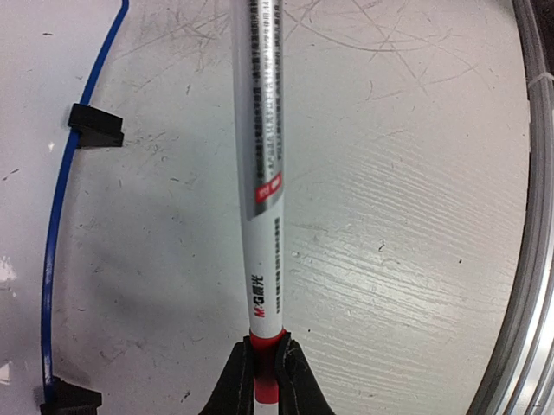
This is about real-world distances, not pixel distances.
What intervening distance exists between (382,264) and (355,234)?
2.4cm

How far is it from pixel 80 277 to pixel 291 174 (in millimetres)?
140

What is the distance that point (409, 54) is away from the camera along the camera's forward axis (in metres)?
0.187

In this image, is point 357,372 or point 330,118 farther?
point 330,118

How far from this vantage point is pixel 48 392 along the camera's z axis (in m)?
0.102

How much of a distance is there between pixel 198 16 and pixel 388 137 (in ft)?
0.530

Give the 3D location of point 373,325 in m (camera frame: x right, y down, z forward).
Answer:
(0.058, 0.069, 0.149)

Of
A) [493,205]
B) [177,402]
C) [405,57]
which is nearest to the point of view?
[177,402]

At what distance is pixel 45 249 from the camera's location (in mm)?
119

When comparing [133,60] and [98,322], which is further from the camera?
[133,60]

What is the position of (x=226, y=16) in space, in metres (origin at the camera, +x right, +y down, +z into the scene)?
(-0.032, -0.137, 0.187)

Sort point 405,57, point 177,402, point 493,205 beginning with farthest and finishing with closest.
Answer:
point 405,57 > point 493,205 > point 177,402

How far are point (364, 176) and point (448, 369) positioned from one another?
137 mm

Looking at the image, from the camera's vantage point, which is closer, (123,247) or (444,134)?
(123,247)

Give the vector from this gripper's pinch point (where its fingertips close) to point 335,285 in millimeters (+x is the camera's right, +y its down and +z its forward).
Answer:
(35, -7, 59)

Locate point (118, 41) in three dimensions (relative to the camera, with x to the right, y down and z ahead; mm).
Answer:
(-115, -121, 180)

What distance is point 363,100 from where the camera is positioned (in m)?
0.176

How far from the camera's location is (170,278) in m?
0.150

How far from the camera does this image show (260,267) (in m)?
0.068

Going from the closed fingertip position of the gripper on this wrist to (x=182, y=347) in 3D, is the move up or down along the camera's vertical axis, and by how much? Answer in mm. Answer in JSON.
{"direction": "down", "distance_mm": 28}

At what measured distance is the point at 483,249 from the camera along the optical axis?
15.9 centimetres

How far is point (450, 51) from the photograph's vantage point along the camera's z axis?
0.191 meters

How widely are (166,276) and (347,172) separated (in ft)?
0.385

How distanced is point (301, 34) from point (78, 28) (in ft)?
0.495

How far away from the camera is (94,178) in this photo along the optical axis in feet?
0.523

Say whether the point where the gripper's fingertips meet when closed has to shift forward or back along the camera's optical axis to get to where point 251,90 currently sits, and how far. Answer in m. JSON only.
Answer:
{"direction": "back", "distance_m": 0.039}

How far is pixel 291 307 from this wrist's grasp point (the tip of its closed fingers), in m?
0.057
